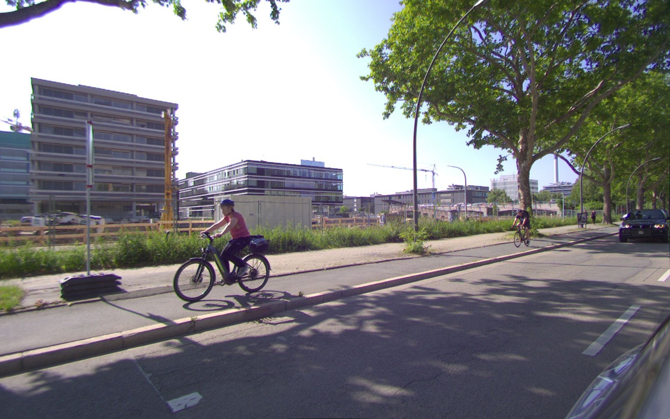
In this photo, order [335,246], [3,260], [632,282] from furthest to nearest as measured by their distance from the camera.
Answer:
[335,246] → [3,260] → [632,282]

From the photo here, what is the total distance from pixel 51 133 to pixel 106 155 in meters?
10.1

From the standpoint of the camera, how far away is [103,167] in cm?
7575

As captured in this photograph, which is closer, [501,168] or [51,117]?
[501,168]

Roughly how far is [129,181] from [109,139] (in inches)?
388

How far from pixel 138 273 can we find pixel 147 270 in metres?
0.40

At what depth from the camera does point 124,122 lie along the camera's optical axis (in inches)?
3096

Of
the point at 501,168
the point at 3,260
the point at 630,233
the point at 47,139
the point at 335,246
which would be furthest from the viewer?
the point at 47,139

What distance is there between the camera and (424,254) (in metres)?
12.7

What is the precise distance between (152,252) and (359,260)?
249 inches

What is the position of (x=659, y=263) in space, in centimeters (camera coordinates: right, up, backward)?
(949, -162, -999)

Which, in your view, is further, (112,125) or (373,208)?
(112,125)

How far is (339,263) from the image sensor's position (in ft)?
32.6

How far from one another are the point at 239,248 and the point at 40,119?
86482mm

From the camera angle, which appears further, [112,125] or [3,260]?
[112,125]

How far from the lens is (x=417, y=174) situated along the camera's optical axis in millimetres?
13464

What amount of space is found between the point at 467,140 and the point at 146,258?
17.2 m

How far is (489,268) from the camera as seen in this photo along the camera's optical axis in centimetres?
1004

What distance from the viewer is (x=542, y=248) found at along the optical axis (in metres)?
14.8

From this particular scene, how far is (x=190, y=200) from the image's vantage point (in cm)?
1279

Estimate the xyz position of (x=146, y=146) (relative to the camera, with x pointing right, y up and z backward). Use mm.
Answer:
(-42496, 13205, -79995)

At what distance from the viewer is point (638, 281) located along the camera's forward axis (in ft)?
24.4

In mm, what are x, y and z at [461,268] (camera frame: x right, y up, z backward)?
(3841, -1772, -10126)
